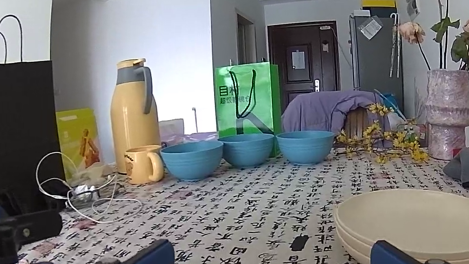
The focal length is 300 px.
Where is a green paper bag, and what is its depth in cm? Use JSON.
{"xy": [246, 91], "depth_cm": 82.1}
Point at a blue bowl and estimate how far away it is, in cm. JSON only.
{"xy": [194, 161], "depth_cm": 60.8}
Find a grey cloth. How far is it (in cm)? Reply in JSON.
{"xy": [316, 111], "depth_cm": 143.7}
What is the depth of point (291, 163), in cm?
75.9
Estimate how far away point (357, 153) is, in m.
0.81
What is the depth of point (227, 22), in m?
3.24
